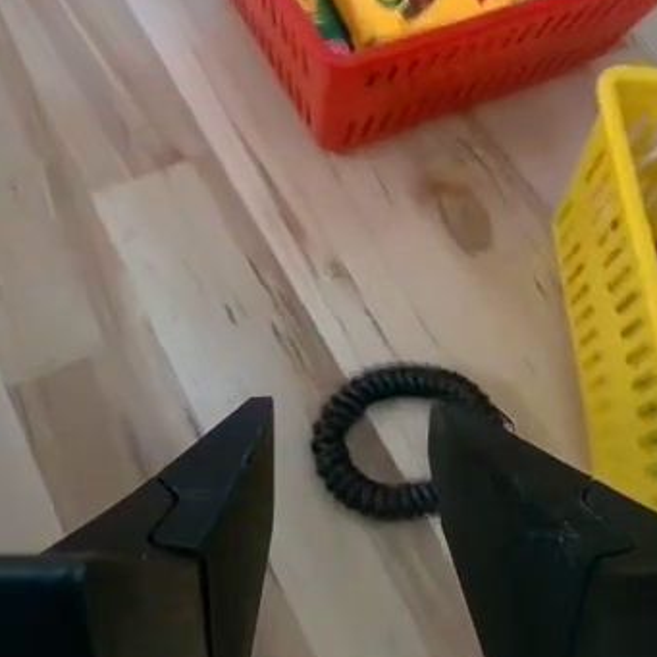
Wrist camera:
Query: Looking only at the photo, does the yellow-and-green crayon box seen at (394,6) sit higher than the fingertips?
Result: Yes
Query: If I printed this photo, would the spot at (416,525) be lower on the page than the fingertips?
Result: Yes
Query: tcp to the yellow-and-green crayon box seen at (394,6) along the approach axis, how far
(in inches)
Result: Around 4.6 inches
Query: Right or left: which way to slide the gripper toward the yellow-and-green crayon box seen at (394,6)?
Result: Right
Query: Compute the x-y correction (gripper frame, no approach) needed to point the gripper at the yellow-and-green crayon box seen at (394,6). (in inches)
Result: Right 0.6 inches; up 3.3 inches
